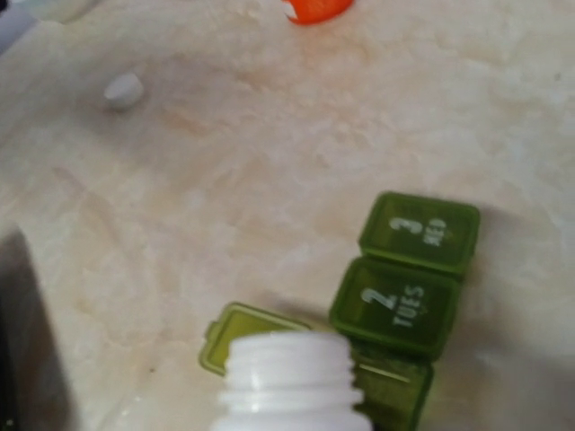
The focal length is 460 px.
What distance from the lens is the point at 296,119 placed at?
25.8 cm

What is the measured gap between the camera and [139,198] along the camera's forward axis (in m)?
0.270

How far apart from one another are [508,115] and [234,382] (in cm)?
18.7

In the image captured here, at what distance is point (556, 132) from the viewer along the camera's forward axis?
190 millimetres

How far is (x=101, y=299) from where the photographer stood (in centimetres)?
23.3

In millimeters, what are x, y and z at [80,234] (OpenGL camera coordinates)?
(-126, -12, -272)

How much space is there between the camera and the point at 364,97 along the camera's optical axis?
0.817ft

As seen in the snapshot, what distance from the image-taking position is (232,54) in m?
0.329

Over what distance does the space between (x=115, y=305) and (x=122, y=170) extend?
0.342 feet

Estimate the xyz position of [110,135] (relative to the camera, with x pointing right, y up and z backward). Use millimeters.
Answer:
(-129, 60, -328)

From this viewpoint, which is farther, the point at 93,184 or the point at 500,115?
the point at 93,184

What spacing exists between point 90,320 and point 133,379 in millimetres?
49

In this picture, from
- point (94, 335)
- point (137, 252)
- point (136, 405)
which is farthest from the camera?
point (137, 252)

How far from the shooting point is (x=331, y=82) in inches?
10.51

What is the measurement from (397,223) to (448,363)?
54mm

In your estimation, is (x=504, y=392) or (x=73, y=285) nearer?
(x=504, y=392)

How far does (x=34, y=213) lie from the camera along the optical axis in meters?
0.308
